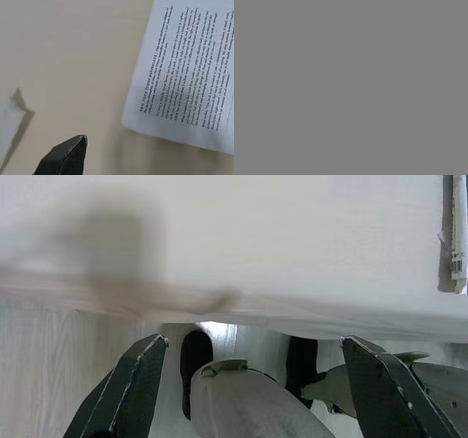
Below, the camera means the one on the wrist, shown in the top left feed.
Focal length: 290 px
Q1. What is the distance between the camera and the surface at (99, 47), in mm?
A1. 290 millimetres.

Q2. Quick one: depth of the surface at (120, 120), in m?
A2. 0.265 metres.

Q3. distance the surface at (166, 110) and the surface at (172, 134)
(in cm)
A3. 2.1 centimetres.

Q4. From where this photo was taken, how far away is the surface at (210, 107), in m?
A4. 0.234 metres.

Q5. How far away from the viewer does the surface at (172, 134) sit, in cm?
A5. 24.6 centimetres.

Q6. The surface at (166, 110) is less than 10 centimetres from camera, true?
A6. No.

